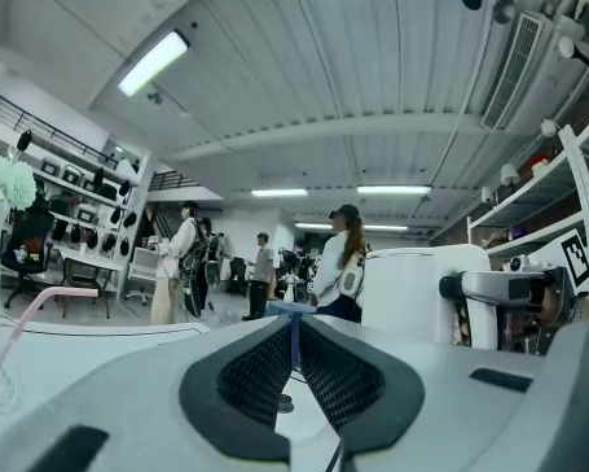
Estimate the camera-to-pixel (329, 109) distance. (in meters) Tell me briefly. 2.07 m, roughly.
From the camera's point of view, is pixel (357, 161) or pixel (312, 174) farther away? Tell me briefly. It's pixel (312, 174).
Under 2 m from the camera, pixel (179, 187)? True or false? False.
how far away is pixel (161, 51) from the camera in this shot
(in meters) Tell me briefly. Approximately 1.01 m.
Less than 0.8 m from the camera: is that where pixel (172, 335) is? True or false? True.
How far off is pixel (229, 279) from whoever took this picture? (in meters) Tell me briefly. Looks like 5.09 m.
